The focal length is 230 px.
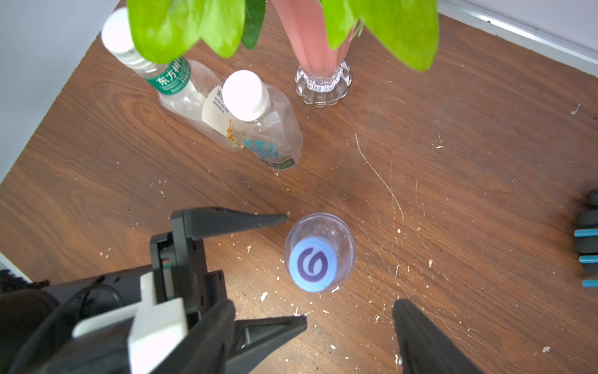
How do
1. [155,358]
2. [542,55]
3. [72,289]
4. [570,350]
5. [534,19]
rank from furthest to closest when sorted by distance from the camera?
[542,55] → [534,19] → [570,350] → [72,289] → [155,358]

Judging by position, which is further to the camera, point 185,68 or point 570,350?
point 570,350

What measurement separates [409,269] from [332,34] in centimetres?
32.2

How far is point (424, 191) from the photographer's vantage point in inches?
13.37

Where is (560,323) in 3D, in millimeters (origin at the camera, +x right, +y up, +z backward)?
(354, -173, -295)

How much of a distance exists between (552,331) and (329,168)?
0.365m

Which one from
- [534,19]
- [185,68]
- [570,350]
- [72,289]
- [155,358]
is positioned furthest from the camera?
[534,19]

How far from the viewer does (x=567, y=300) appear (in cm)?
29.8

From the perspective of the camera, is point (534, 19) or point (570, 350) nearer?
point (570, 350)

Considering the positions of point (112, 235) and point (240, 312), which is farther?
point (112, 235)

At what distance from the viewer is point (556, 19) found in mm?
297

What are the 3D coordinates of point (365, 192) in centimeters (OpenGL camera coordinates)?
(10.6, -0.8, -34.8)

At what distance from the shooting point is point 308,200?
0.356 metres

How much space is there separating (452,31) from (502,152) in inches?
8.30

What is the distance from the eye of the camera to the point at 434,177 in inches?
13.44

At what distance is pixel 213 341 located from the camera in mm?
77

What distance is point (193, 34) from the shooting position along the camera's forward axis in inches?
4.12

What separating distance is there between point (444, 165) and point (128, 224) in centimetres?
51.6

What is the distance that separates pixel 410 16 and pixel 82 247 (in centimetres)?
51.8

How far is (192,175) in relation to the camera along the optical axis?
381 mm

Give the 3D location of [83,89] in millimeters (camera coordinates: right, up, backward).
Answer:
(-403, 171, -430)

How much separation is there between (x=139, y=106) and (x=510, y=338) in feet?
2.207

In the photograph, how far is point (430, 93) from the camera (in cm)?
36.4
